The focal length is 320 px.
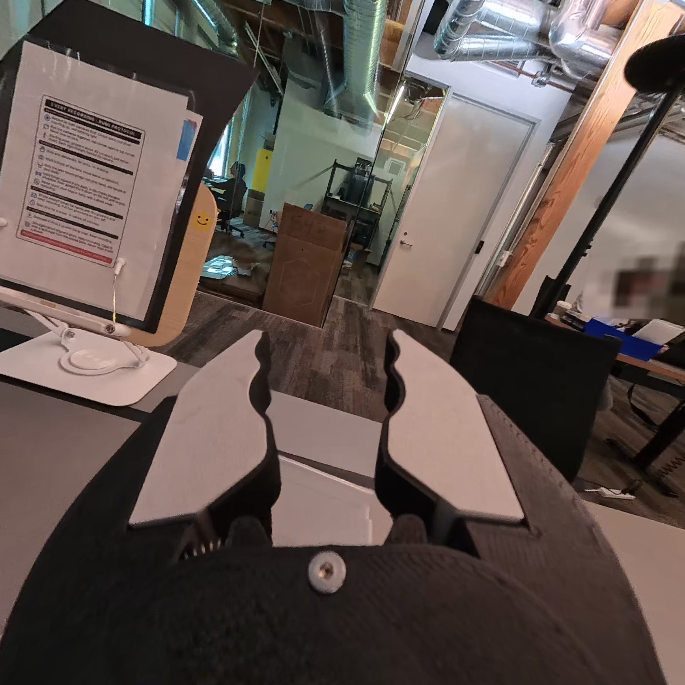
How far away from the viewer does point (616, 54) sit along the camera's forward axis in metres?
2.18

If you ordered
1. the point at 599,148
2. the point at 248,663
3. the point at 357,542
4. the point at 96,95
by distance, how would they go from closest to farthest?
the point at 248,663, the point at 357,542, the point at 96,95, the point at 599,148

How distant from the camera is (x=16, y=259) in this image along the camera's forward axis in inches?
15.63

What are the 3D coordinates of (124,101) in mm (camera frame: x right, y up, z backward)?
(-271, 297, -393)

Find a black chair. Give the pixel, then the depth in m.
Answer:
(527,381), 0.809 m

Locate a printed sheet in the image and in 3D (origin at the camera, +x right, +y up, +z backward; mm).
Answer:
[71,185], at (-346, 199, -399)

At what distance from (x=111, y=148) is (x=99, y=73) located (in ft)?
0.28

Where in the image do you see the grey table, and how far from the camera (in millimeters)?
(35,443), 373 millimeters

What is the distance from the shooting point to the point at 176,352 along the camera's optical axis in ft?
6.20

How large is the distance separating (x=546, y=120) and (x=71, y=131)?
429.6 cm

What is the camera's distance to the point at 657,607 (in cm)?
50.8

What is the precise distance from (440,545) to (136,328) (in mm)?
460

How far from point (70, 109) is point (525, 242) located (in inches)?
112.95

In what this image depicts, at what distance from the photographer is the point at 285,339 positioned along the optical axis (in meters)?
2.55

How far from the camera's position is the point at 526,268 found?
263.6 cm

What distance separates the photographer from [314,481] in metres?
0.35

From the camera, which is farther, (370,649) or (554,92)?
(554,92)

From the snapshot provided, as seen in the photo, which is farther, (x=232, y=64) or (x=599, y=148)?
(x=599, y=148)

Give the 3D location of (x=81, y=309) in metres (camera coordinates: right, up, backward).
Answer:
(-0.342, 0.042, -0.404)

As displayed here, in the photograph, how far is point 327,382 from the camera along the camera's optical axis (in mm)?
2148
